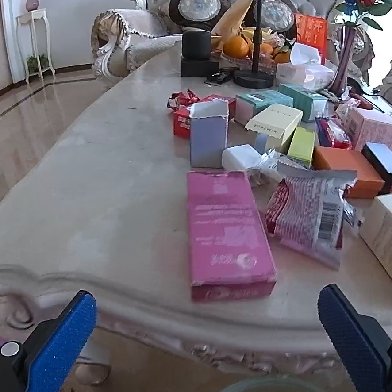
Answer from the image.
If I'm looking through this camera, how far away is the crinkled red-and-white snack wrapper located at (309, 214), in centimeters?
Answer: ~19.8 cm
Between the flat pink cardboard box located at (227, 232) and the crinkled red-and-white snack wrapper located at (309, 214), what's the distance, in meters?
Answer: ~0.066 m
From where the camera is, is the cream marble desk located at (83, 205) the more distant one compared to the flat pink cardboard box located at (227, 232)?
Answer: yes
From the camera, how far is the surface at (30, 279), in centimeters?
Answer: ~19.4 cm
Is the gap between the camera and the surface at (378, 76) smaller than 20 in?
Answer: no
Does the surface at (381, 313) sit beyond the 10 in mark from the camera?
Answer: no
